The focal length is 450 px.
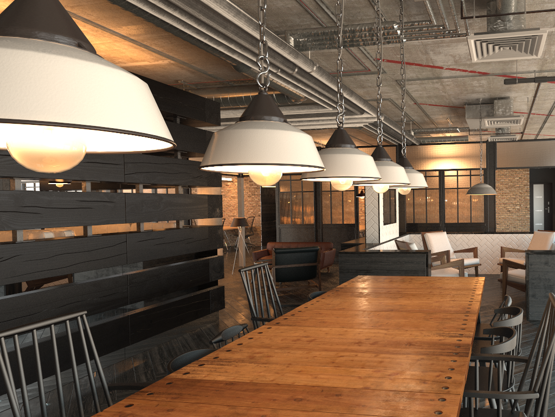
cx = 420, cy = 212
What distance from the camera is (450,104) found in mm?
7676

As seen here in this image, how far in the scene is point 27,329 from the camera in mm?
1632

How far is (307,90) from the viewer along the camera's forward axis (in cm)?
507

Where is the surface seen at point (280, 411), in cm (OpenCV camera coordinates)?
(-45, 64, 144)

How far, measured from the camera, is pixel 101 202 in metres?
4.00

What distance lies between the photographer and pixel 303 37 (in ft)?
12.6

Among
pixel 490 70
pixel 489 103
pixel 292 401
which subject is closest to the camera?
pixel 292 401

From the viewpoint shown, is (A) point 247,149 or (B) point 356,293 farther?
(B) point 356,293

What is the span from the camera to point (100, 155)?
3.99 metres

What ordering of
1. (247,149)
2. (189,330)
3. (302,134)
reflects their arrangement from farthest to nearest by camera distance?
(189,330), (302,134), (247,149)

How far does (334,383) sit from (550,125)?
9.26 m

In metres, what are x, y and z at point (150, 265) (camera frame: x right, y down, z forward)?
(-2.76, 0.53, 4.62)

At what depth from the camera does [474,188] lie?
23.5 feet

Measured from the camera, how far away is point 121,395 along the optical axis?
348cm

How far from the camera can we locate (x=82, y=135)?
0.72 meters

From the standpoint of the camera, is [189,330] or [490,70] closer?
[189,330]

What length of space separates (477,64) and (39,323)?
4864mm

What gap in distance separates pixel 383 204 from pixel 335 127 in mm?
1575

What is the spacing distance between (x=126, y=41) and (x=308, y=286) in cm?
414

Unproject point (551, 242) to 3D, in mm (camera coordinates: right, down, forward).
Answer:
(2272, 518, 7816)

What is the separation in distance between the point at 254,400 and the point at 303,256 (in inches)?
223

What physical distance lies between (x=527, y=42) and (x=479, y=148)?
238 inches

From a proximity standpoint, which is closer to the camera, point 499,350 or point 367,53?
point 499,350
